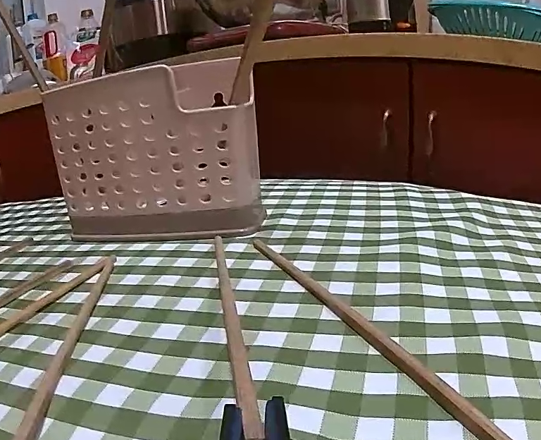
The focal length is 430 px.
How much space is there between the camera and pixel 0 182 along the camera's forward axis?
0.793 metres

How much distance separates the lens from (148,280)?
0.939ft

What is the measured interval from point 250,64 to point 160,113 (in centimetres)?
7.9

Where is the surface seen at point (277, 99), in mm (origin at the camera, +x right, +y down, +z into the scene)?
(13, -219, 763)

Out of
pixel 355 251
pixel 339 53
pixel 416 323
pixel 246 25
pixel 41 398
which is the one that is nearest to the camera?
pixel 41 398

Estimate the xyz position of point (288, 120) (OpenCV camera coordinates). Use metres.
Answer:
(0.033, -0.178, 0.763)

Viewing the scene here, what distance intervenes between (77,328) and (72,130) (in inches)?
7.75

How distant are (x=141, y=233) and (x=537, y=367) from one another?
313 mm

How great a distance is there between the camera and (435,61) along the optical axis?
581mm

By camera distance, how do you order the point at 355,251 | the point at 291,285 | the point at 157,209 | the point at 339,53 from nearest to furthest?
the point at 291,285
the point at 355,251
the point at 157,209
the point at 339,53

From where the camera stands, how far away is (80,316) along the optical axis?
237mm

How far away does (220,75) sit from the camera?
364 millimetres

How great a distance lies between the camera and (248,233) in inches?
13.92

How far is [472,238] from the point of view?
0.322 meters

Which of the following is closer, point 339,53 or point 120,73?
point 120,73

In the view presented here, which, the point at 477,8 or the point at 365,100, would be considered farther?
the point at 477,8

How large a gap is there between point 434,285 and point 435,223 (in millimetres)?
108

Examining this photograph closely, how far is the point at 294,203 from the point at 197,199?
11.2 centimetres

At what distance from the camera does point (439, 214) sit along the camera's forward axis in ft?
1.235

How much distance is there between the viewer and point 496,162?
57.4 cm

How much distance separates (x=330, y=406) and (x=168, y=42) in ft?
3.642

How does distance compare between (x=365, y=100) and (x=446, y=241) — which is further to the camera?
(x=365, y=100)

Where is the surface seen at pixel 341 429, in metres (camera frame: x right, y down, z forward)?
(0.028, 0.078, 0.149)
